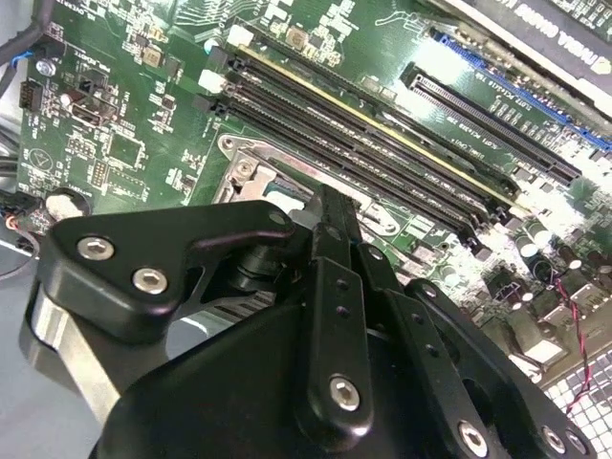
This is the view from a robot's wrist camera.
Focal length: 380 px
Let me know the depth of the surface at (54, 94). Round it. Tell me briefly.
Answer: Maybe 18cm.
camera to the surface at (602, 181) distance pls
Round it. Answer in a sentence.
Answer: The surface at (602, 181) sits about 18cm away.
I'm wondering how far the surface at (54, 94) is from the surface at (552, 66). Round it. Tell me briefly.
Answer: Close to 20cm.
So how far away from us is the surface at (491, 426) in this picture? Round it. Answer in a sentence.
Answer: I'd estimate 9cm.
